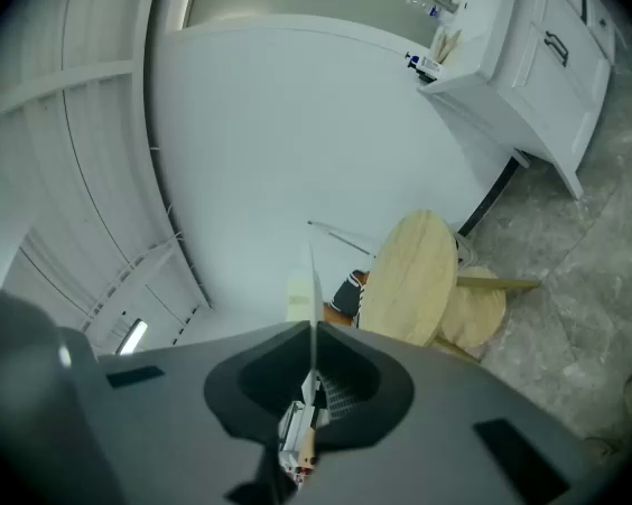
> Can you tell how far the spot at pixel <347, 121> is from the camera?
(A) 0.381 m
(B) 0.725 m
(B)
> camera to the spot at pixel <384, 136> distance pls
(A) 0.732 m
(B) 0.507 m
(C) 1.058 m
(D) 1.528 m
(A)
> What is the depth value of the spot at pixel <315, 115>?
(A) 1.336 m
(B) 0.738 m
(B)
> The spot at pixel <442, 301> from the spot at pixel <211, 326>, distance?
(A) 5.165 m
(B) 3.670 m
(B)
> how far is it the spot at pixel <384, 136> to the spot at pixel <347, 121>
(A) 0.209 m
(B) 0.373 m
(A)
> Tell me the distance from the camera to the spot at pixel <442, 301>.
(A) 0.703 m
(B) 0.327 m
(B)
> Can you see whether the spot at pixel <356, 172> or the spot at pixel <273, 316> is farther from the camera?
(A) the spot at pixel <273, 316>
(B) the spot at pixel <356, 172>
(A)
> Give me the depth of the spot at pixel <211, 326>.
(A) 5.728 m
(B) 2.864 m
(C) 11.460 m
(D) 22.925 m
(B)
